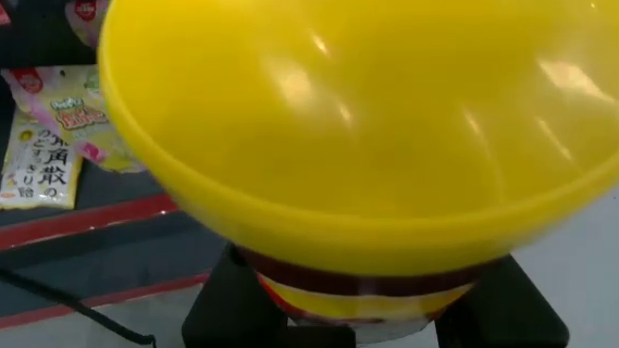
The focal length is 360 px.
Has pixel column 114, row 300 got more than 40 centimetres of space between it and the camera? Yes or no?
Yes
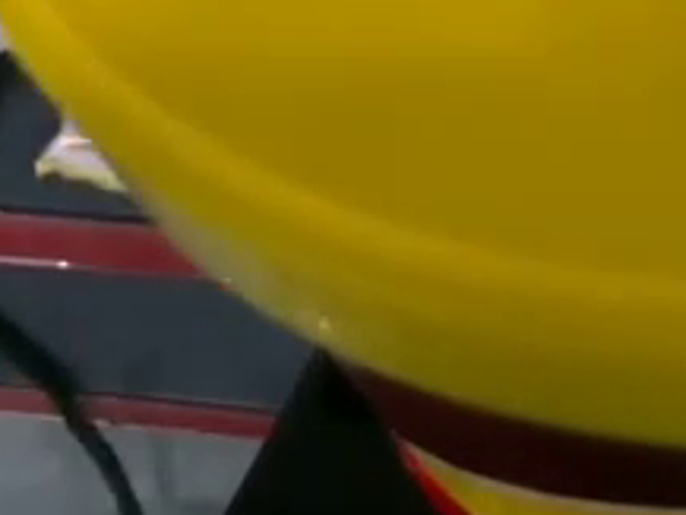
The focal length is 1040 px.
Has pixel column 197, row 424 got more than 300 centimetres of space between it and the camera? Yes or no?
No
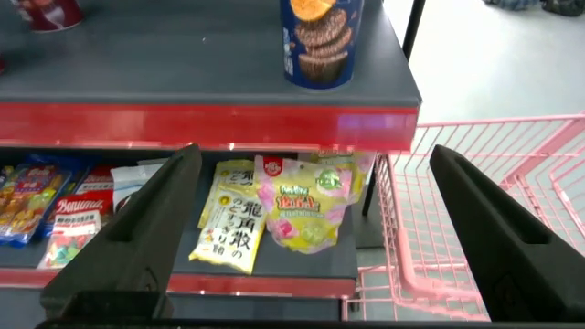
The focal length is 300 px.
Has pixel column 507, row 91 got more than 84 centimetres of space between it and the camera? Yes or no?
Yes
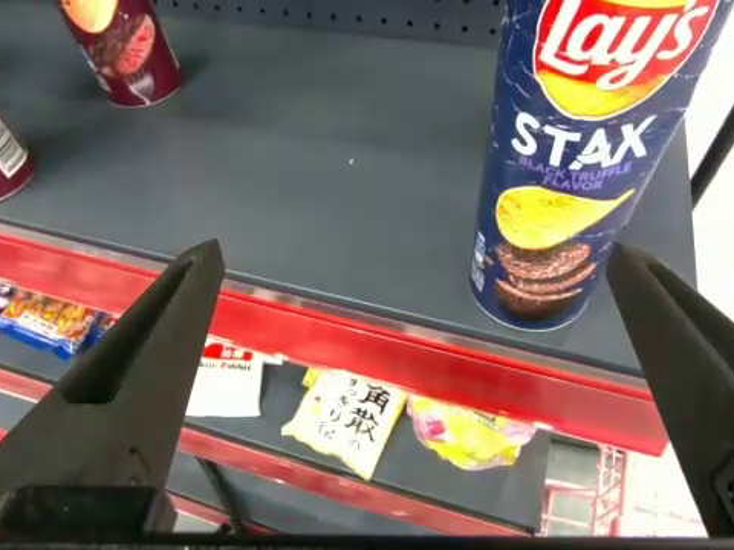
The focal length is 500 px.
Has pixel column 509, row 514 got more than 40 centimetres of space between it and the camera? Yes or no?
Yes
